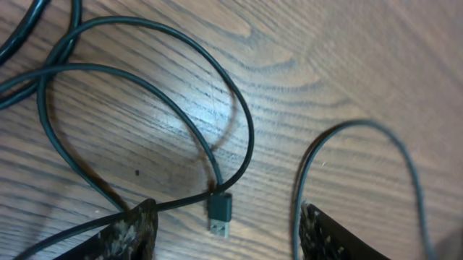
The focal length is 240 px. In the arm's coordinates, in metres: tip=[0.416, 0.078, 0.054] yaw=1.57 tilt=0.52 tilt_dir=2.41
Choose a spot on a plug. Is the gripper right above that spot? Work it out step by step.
Plug: pixel (219, 202)
Going straight down, the gripper lands at: (197, 175)
Error right in the picture: about 0.012 m
Error up in the picture: about -0.016 m
Picture right, in the arm's axes = (cos(yaw), sin(yaw)) = (cos(1.57), sin(1.57)) = (0.001, 1.000)
Picture up, in the arm's axes = (-sin(yaw), cos(yaw)) = (-1.000, 0.001)
Move = error right * picture right + error up * picture up = 0.012 * (0.001, 1.000) + (-0.016) * (-1.000, 0.001) = (0.016, 0.012) m
Target = tip + move = (0.416, 0.078) + (0.016, 0.012) = (0.432, 0.090) m
Length of the move = sqrt(0.016^2 + 0.012^2) = 0.02000 m
Lined up (within 0.02 m)? 0.02000 >= 0.02, so no
